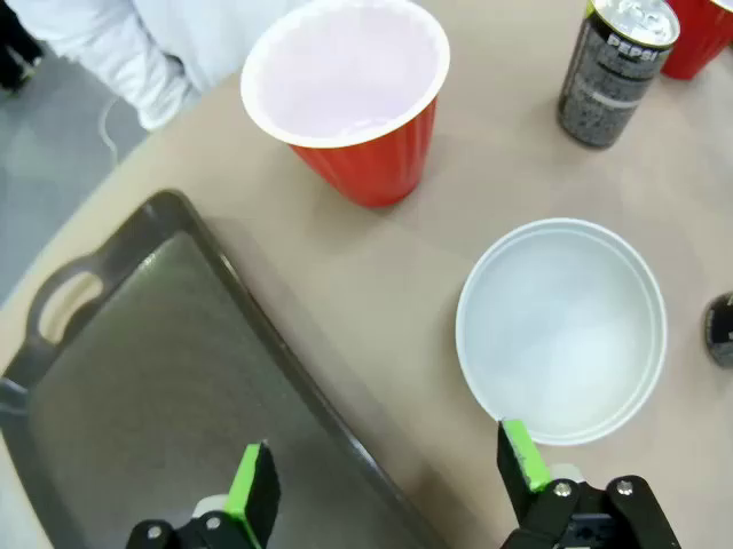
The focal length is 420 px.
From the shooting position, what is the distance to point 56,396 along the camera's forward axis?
0.274m

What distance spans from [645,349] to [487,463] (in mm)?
111

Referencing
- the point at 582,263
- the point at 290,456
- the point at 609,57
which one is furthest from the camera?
the point at 290,456

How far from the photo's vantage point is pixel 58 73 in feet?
4.436

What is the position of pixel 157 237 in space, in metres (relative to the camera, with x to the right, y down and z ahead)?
(-0.155, -0.032, 0.281)

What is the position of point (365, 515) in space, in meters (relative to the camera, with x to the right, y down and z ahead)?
(0.000, 0.140, 0.221)

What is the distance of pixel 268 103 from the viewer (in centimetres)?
18.3

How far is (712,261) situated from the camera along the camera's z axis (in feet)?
0.716

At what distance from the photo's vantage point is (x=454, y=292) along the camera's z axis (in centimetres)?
24.6

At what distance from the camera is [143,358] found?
26.6cm

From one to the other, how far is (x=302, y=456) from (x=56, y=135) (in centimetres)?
167.6

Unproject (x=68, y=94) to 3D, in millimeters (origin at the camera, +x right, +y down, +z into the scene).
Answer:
(-1241, -778, 1285)

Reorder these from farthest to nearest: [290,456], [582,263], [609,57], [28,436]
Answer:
[28,436] > [290,456] > [582,263] > [609,57]

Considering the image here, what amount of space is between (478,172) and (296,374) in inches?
6.85

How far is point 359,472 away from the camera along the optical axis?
0.227 metres

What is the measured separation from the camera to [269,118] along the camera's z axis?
17.5 cm

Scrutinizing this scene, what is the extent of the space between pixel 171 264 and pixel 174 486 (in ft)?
0.521

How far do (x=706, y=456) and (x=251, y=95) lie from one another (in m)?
0.347

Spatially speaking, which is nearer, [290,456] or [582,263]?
[582,263]

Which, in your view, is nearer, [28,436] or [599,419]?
[599,419]

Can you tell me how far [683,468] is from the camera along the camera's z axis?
19.3 cm

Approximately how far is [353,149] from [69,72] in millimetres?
1949

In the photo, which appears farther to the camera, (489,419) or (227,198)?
(227,198)
